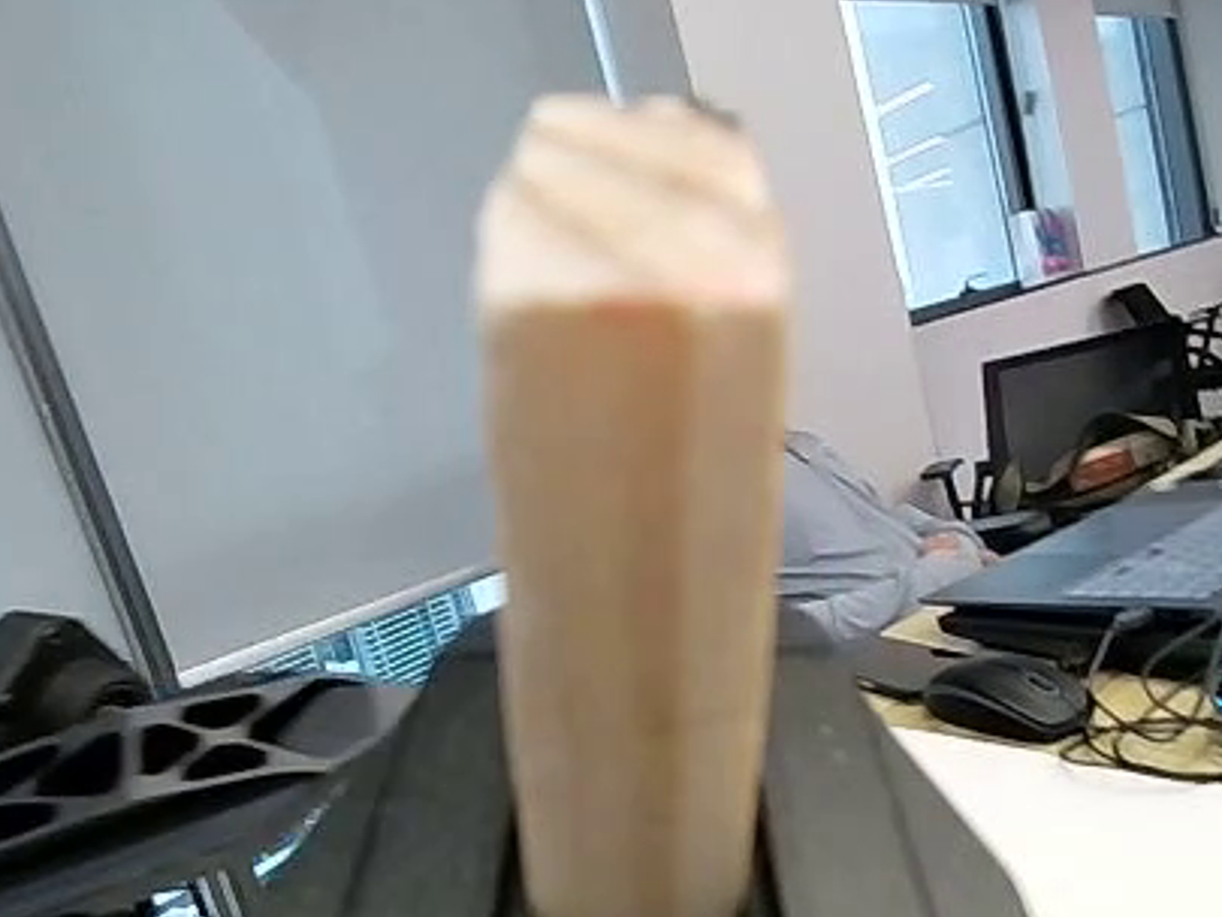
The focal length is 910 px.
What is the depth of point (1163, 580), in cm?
63.0
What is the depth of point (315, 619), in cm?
146.9
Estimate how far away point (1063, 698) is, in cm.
54.7
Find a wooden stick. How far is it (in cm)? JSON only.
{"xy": [656, 360], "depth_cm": 4.8}
